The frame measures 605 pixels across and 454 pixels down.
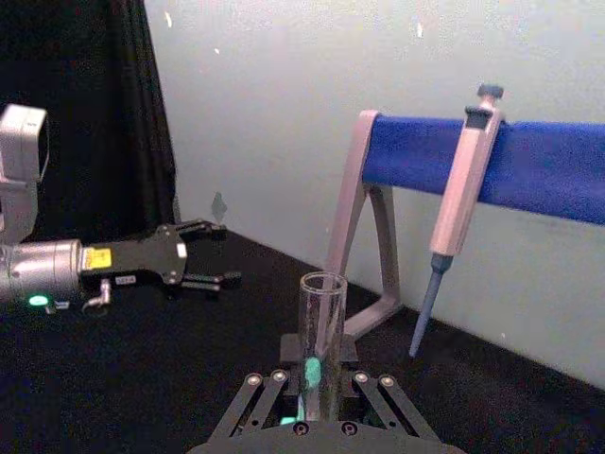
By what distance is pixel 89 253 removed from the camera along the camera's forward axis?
0.361m

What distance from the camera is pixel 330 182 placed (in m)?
0.602

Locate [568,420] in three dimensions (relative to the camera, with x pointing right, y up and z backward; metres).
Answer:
(0.251, -0.181, -0.346)

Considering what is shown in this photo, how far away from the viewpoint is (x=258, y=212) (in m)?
0.766

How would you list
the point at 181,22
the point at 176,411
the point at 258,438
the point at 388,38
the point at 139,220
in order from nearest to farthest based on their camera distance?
1. the point at 258,438
2. the point at 176,411
3. the point at 388,38
4. the point at 181,22
5. the point at 139,220

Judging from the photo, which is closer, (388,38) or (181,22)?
(388,38)

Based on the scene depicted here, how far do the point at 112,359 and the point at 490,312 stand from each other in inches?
17.88

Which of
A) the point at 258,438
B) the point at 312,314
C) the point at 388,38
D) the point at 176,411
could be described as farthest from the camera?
the point at 388,38

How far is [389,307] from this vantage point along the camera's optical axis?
1.681 ft

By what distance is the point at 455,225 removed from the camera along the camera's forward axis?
0.297 meters

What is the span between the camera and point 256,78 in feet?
2.177

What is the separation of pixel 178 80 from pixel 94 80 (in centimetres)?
19.6

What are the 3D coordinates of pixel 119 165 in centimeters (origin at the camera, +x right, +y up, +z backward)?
(-45.8, 15.5, -93.9)

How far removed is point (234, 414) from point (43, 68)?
0.930 metres

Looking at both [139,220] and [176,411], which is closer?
[176,411]

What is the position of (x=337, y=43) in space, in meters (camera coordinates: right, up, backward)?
(0.053, 0.259, -0.523)

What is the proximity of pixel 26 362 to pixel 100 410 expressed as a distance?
0.138 meters

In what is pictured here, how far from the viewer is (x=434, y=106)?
448 mm

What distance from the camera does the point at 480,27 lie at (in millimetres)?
389

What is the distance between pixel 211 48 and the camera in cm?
73.7

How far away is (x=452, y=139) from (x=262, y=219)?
48.8 centimetres

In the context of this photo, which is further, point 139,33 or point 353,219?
point 139,33

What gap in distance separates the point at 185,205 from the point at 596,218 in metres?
0.897
